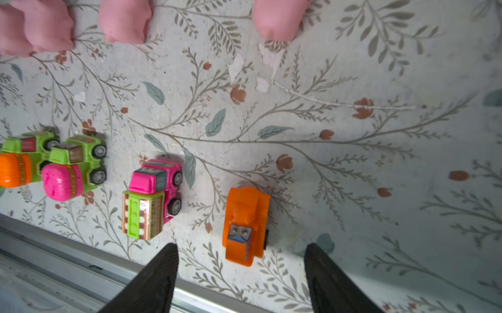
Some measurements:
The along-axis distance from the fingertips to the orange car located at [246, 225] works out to 0.6 in.
